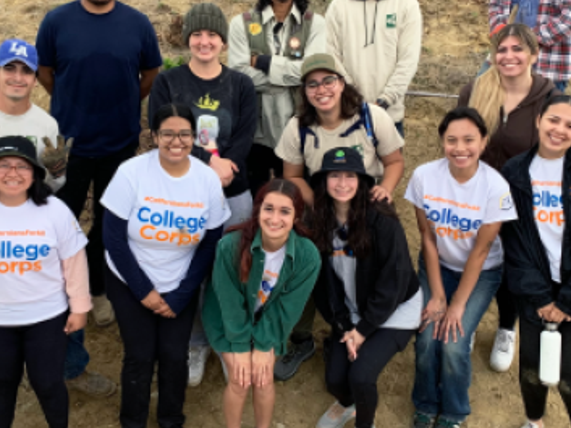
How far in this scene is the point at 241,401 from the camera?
3862 mm

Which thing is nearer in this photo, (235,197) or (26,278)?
(26,278)

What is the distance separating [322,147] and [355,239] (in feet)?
2.07

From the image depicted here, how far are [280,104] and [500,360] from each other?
2.27 meters

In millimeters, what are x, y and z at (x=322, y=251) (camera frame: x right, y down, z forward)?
(201, 200, 3808)

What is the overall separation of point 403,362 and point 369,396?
1065 millimetres

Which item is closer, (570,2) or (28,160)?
(28,160)

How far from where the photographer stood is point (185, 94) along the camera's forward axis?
4.01 metres

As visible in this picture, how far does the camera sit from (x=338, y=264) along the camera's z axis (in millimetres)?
3886

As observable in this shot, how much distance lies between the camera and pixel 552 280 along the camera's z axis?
3.79 meters

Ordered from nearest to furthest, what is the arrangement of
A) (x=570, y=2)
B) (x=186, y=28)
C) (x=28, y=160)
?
(x=28, y=160) < (x=186, y=28) < (x=570, y=2)

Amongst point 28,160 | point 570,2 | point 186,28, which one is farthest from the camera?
point 570,2

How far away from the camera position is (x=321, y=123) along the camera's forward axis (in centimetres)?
409

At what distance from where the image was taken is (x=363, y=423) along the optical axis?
404 centimetres

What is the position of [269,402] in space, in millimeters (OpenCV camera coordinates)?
(-93, 1043, 3896)

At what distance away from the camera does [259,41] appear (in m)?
4.43

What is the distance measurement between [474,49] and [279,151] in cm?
393

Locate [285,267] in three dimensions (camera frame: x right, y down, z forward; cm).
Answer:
(0, 27, 357)

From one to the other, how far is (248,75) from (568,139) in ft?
6.35

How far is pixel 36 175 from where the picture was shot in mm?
3455

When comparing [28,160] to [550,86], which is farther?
[550,86]

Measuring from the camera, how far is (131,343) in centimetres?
379

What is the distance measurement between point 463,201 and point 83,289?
6.95 ft
